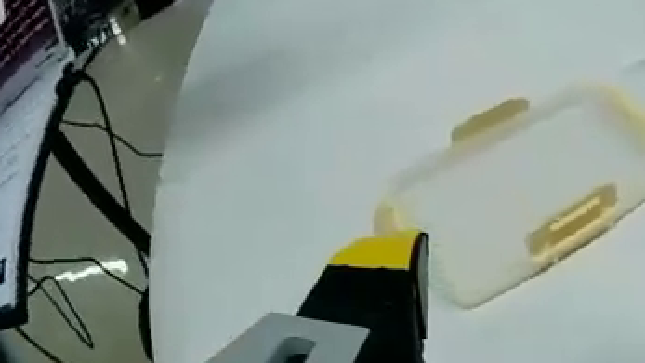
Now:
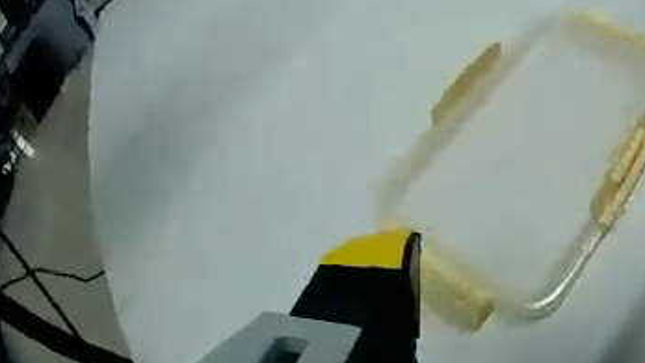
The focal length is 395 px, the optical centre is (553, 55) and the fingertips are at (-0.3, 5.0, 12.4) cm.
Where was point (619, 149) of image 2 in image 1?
[571, 208]
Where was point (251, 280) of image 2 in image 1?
[278, 211]
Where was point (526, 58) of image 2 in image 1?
[554, 117]
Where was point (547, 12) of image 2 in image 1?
[585, 82]
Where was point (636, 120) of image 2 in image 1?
[594, 189]
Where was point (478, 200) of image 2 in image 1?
[462, 210]
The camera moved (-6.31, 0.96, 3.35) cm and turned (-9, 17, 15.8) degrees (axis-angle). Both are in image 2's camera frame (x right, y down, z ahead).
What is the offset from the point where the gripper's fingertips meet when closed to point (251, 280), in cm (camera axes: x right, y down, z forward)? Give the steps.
In image 1: (278, 211)
Lens distortion: too large to triangulate
Depth by eye: about 14.7 cm
Right of the camera: about -17.3 cm
Down from the camera: about 12.8 cm
From the fingertips = (right, down, depth) - fingertips = (-17.3, 12.8, 14.7) - (-0.3, 5.0, 12.4) = (-17.0, 7.8, 2.3) cm
Would closing now pinch that exact spot? no
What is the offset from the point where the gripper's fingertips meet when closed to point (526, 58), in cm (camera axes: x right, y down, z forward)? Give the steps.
In image 1: (554, 117)
Lens distortion: small
With the camera's turn undone = (554, 117) rotated by (9, -17, -15.8) degrees = (444, 70)
Parallax in x = 444 - 526 = -82 px
Pixels from centre = 444 - 553 = -109 px
Depth = (focal length * move right - pixels from centre * move ahead) / parallax = (395 * (-6.31) - (-109) * 3.35) / (-82) = (-2492.45 - (-365.15)) / (-82) = -2127.3 / (-82) = 25.9 cm
Right of the camera = (x - centre x) * depth / focal length = (526 - 553) * 25.9 / 395 = -1.8 cm
Down from the camera = (y - centre y) * depth / focal length = (58 - 55) * 25.9 / 395 = 0.2 cm
From the fingertips = (right, down, depth) - fingertips = (-1.8, 0.2, 25.9) - (-0.3, 5.0, 12.4) = (-1.5, -4.8, 13.5) cm
Would closing now pinch that exact spot? no
